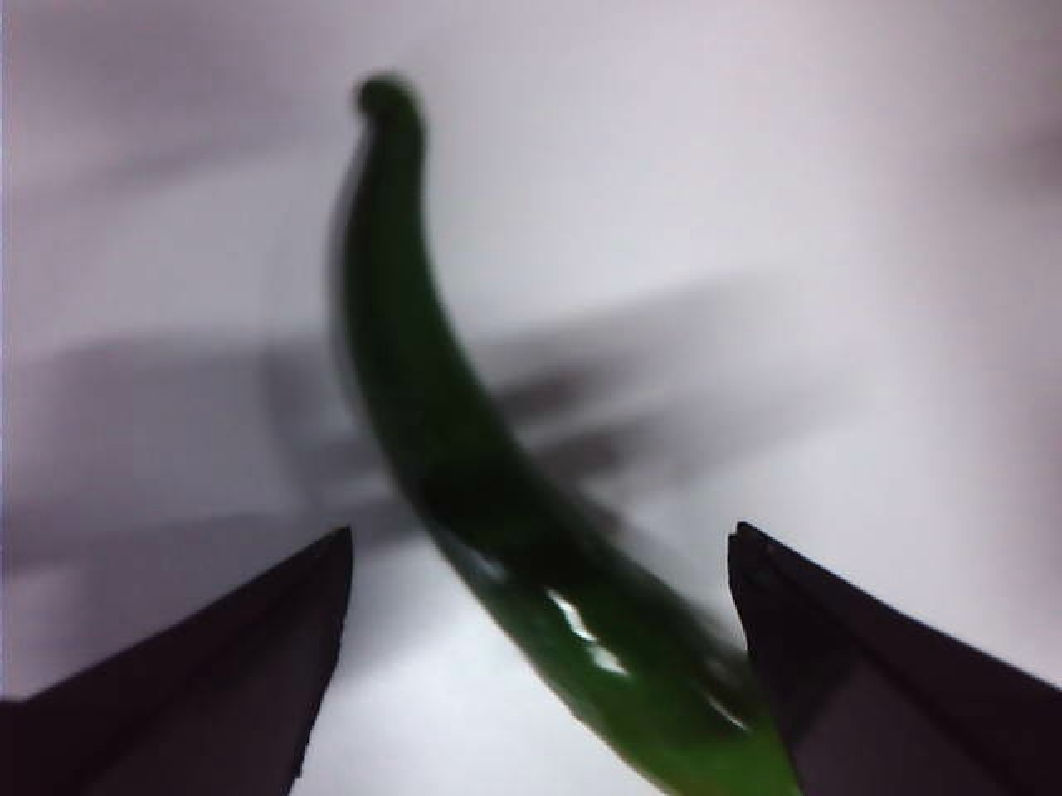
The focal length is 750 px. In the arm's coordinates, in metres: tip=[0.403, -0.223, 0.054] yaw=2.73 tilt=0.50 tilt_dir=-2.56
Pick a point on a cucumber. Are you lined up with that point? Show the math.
Cucumber: at (498, 529)
Where the gripper would land: (534, 547)
Error right in the picture ~ -0.007 m
Error up in the picture ~ 0.003 m
Picture right, in the arm's axes = (cos(yaw), sin(yaw)) = (cos(2.73), sin(2.73)) = (-0.916, 0.400)
Picture up, in the arm's axes = (-sin(yaw), cos(yaw)) = (-0.400, -0.916)
Move = error right * picture right + error up * picture up = -0.007 * (-0.916, 0.400) + 0.003 * (-0.400, -0.916) = (0.005, -0.006) m
New position = tip + move = (0.403, -0.223) + (0.005, -0.006) = (0.408, -0.229) m
Length of the move = sqrt(0.005**2 + (-0.006)**2) = 0.008 m
Lined up (within 0.02 m)? 0.008 < 0.02, so yes
